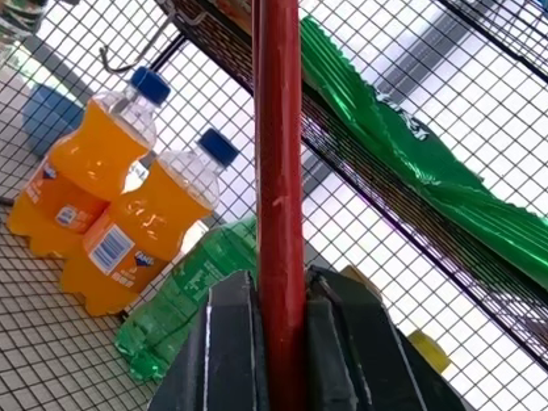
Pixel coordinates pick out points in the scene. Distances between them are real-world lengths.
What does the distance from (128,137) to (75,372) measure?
16.3 centimetres

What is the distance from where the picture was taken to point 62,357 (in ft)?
0.97

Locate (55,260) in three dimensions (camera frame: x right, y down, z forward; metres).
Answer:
(-0.159, 0.040, 0.367)

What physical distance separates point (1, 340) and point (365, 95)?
22.6cm

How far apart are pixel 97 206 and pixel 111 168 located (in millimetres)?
29

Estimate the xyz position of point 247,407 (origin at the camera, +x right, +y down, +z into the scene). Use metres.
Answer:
(-0.003, 0.024, 0.060)

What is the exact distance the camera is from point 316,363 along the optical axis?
0.229 ft

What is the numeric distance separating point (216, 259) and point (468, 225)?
0.621 ft

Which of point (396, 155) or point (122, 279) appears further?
point (122, 279)

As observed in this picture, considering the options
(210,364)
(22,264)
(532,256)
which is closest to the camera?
(210,364)

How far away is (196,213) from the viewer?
1.185 feet

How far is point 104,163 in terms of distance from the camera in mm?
357

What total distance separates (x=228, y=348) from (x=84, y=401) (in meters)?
0.25

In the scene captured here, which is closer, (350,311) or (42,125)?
(350,311)

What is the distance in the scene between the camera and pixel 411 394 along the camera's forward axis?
6.4 centimetres

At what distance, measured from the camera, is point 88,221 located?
0.36 metres

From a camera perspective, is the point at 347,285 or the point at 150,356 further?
the point at 150,356

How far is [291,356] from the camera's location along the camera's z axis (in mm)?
74

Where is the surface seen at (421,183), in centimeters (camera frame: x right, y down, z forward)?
(4.8, -0.7, 17.5)

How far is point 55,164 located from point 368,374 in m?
0.34

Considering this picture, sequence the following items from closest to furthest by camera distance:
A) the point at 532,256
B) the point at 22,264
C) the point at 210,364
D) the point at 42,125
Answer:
1. the point at 210,364
2. the point at 532,256
3. the point at 22,264
4. the point at 42,125

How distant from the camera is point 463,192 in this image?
0.17 meters

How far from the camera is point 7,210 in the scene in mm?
383
